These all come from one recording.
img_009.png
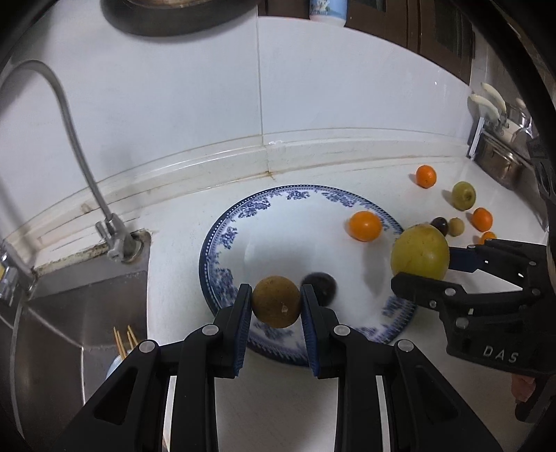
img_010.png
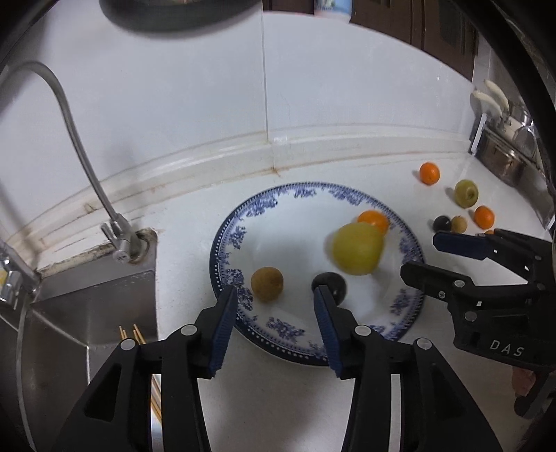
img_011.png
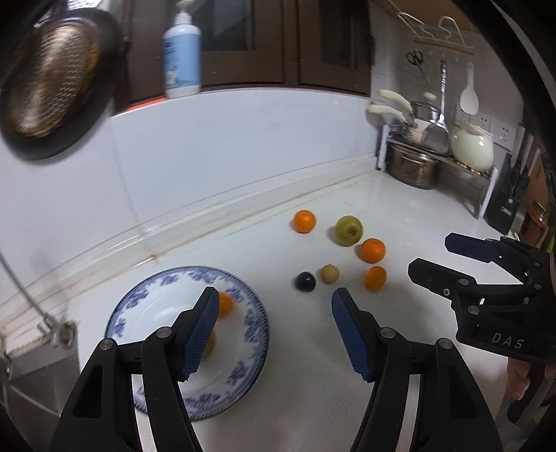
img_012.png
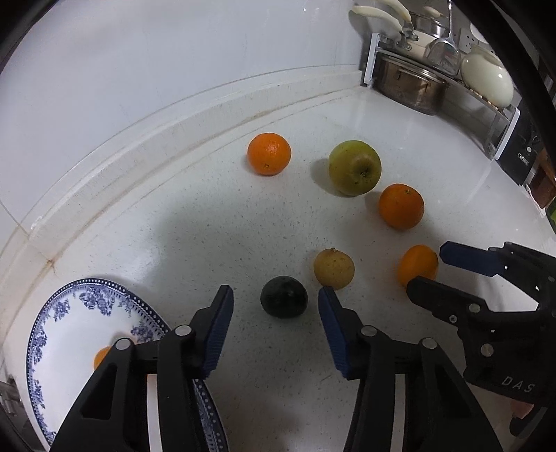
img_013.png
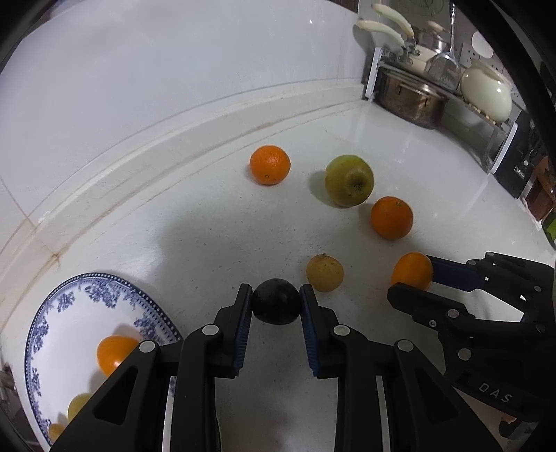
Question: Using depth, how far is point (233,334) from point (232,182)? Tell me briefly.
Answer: Around 17.6 cm.

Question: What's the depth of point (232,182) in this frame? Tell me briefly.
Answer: I'd say 22.2 cm.

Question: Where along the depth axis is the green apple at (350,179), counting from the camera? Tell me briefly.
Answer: About 17.4 cm.

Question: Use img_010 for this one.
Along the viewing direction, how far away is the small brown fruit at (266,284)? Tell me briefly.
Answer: The small brown fruit at (266,284) sits about 16.7 cm away.

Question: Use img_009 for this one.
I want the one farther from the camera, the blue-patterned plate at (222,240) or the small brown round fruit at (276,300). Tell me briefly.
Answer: That would be the blue-patterned plate.

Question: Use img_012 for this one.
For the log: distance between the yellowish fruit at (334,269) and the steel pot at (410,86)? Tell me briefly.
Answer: Close to 50.2 cm.

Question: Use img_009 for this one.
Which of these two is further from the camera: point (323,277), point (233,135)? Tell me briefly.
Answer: That would be point (233,135).

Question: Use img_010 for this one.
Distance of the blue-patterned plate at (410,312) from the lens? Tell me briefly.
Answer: About 15.0 cm.

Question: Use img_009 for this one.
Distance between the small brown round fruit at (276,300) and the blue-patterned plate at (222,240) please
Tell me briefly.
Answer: Close to 12.8 cm.

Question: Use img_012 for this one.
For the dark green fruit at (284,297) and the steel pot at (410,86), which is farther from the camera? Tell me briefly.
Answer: I think the steel pot.

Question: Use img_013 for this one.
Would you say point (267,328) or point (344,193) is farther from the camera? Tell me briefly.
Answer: Point (344,193) is further away.

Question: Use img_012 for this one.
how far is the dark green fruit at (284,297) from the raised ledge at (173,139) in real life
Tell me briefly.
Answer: Around 20.8 cm, point to point.

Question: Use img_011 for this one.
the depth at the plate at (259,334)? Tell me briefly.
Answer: Around 21.7 cm.

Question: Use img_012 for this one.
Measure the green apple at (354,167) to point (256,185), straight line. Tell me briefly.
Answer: Around 9.0 cm.

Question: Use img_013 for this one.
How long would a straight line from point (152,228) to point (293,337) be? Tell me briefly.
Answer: Around 15.9 cm, point to point.

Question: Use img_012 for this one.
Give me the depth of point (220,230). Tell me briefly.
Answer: About 16.7 cm from the camera.

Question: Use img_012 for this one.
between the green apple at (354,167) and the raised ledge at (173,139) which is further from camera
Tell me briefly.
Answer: That's the raised ledge.

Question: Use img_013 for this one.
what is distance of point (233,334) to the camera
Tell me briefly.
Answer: That's 7.8 cm.

